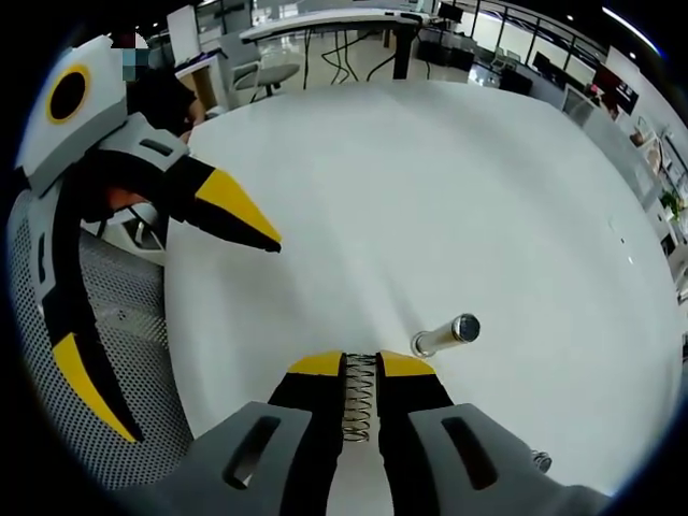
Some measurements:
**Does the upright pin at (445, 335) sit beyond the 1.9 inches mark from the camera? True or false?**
True.

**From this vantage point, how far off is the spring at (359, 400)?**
4.3 inches.

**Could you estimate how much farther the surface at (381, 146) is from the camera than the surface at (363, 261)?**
2.6 inches.

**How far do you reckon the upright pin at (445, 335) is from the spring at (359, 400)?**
2.6 inches.

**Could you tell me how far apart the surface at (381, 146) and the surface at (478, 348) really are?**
8.1 inches.

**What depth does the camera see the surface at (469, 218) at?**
6.8 inches.

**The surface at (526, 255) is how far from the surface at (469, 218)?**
2.5 inches.

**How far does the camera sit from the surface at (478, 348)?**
4.8 inches.

